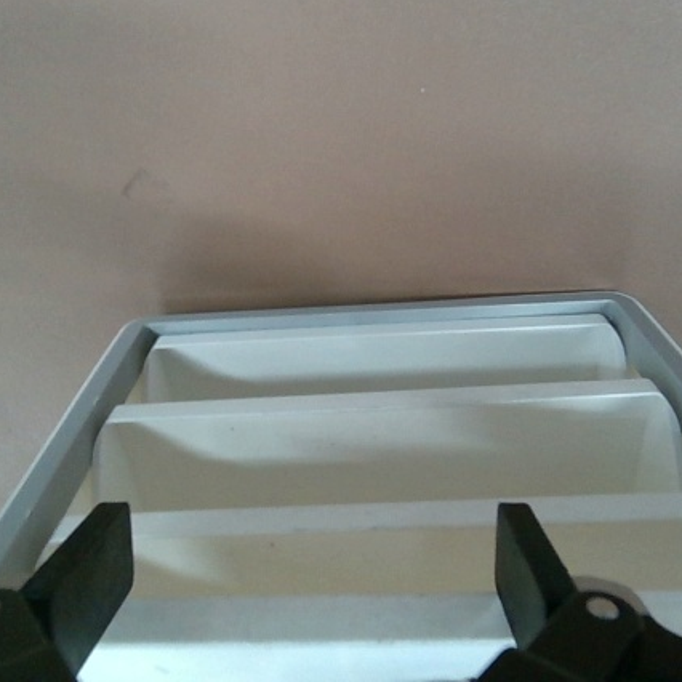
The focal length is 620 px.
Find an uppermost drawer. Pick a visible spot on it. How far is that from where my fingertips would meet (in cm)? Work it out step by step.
Where the fingertips would meet: at (315, 539), depth ≈ 16.4 cm
Uppermost drawer: at (517, 349), depth ≈ 33.7 cm
Forward = object depth - fingertip depth = 33.7 - 16.4 = 17.3 cm
Right of the fingertips ≈ 9.9 cm
Down from the fingertips ≈ -3.8 cm
Distance = √(forward² + right² + down²) = √(17.3² + 9.9² + (-3.8)²) = 20.3 cm
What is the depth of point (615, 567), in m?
0.225
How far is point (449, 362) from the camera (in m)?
0.344
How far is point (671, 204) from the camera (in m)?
0.322
